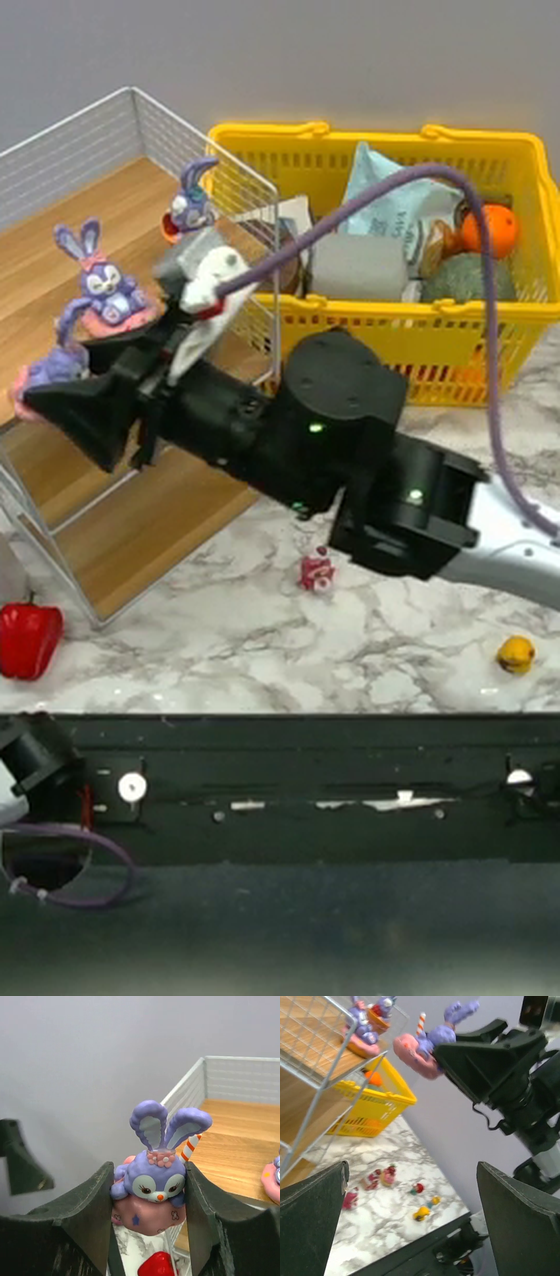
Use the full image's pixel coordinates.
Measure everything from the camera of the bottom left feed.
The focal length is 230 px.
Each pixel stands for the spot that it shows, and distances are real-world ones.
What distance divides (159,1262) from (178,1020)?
548 millimetres

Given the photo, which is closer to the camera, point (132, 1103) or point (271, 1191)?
point (271, 1191)

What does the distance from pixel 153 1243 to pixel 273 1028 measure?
67.1 cm

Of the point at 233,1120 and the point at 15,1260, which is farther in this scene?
the point at 233,1120

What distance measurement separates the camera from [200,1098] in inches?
14.40

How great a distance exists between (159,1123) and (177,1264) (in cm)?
57.6

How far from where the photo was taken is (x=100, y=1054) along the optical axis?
0.487m

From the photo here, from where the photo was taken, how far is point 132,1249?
0.632 meters

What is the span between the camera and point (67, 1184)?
0.626 m

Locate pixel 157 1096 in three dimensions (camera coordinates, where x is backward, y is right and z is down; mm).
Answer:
(-577, 44, -101)

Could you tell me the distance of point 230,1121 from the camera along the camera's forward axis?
31.5 cm

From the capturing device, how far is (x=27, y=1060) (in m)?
0.452

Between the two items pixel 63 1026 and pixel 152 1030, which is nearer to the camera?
pixel 63 1026

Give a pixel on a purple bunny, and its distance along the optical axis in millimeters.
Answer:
(153,1179), 118 millimeters

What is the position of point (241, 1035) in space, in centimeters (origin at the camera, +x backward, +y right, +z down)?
(-56.5, 26.0, -25.8)

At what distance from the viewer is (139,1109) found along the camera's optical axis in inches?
3.73

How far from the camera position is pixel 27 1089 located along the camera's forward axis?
47.7 cm

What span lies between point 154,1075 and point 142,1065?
0.133 feet
